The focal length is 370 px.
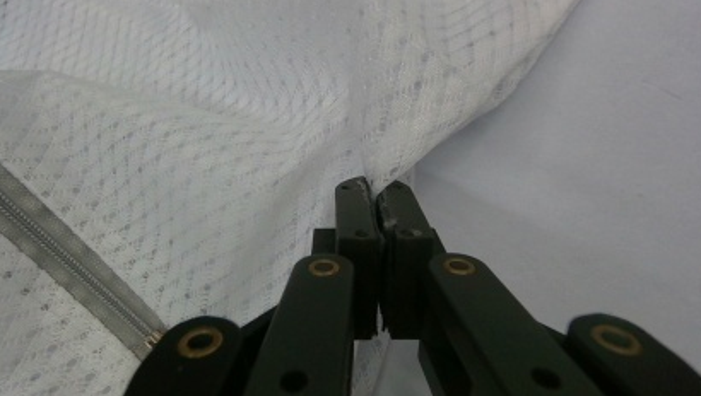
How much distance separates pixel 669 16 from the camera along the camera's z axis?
4.59 inches

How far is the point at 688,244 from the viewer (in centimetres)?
9.5

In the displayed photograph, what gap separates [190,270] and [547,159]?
0.380ft

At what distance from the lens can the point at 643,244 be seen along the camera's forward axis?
97 mm

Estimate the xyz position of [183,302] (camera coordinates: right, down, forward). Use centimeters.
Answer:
(-5.2, 3.3, 11.6)

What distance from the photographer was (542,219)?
0.345ft

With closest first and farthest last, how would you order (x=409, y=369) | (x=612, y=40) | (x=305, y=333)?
(x=305, y=333), (x=409, y=369), (x=612, y=40)

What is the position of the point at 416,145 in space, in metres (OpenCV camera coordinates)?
(0.017, -0.014, 0.099)

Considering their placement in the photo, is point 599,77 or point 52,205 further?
point 52,205

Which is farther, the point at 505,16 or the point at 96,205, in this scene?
the point at 96,205

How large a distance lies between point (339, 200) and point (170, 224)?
0.233 ft

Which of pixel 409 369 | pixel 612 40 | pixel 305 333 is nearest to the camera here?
pixel 305 333

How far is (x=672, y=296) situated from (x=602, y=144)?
0.143 feet

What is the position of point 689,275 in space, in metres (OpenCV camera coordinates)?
(0.085, 0.019, 0.093)

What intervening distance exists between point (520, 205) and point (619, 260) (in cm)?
2.8

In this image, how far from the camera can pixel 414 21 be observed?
4.59 inches

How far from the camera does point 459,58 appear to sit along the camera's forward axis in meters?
0.104

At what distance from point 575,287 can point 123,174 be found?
5.98 inches

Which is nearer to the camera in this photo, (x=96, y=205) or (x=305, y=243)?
(x=305, y=243)

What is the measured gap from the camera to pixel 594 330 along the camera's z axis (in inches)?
2.24

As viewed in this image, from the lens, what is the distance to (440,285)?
0.064m

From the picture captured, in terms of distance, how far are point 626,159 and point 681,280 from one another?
0.113 feet

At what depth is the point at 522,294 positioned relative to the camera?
10.0 centimetres
